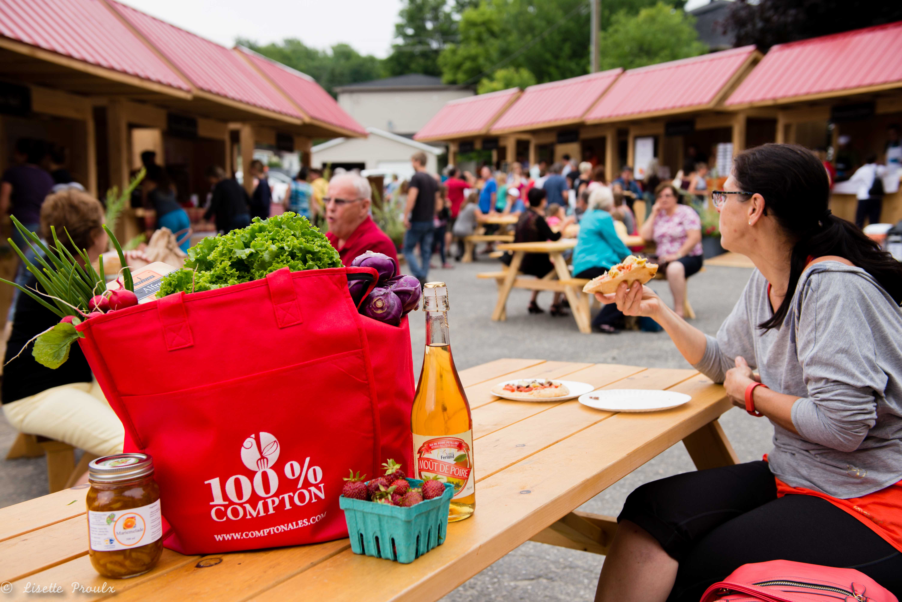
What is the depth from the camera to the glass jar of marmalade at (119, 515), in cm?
105.7
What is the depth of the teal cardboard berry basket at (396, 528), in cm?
108.0
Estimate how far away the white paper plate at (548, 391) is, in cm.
223.8
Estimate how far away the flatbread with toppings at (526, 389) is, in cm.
224.0
